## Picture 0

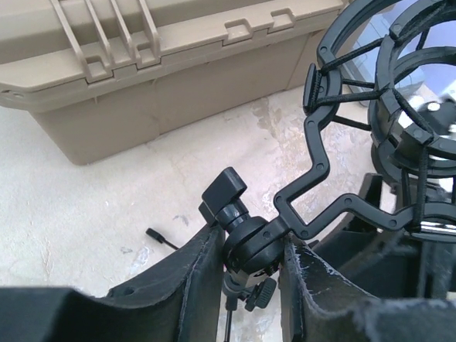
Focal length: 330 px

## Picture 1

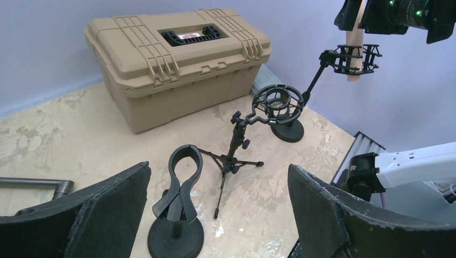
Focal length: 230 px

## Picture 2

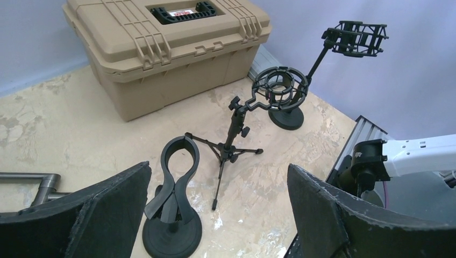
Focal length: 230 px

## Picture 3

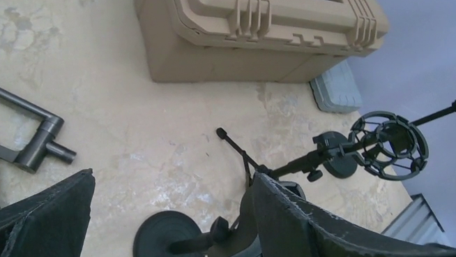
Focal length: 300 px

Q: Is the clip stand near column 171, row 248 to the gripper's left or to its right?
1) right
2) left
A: 2) left
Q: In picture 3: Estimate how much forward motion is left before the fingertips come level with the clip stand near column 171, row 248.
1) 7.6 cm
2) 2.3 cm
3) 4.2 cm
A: 1) 7.6 cm
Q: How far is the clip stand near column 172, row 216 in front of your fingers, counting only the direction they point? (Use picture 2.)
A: 1.5 cm
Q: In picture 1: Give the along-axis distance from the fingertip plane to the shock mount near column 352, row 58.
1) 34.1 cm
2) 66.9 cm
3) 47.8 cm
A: 1) 34.1 cm
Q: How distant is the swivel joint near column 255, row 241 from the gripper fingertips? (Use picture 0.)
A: 1.8 cm
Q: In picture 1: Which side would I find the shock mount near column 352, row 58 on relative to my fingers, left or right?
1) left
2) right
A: 2) right
